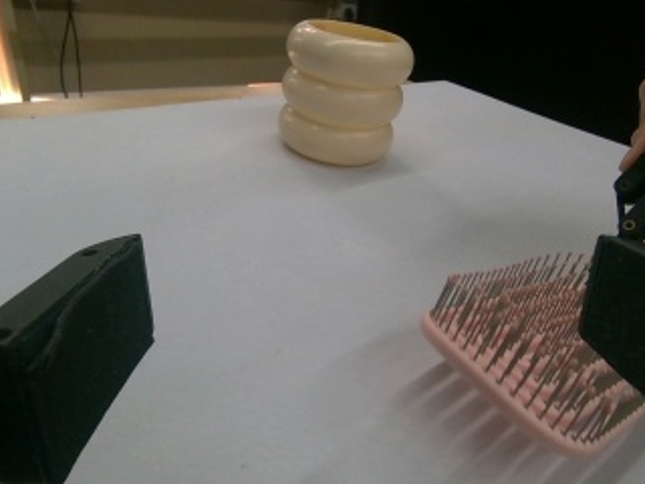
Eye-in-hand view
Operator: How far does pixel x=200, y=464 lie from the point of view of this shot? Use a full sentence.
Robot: From the viewpoint of this photo, pixel x=200, y=464 is 14.8 cm away.
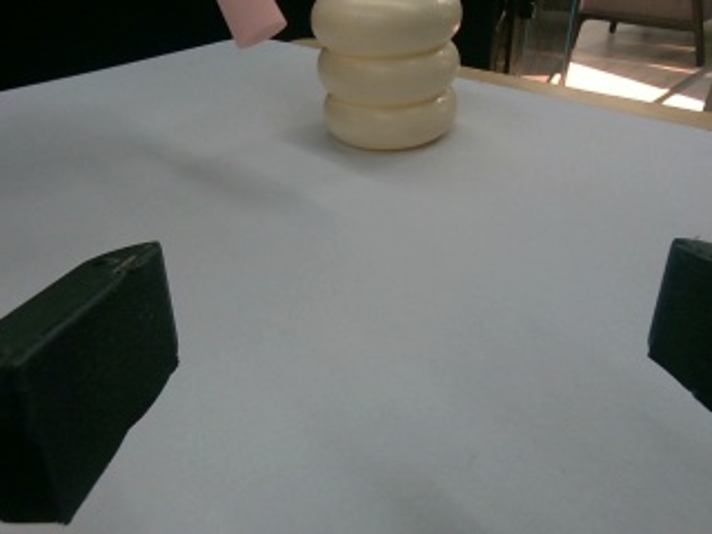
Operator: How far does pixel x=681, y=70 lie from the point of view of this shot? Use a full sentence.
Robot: From the viewpoint of this photo, pixel x=681, y=70 is 259.7 cm away.
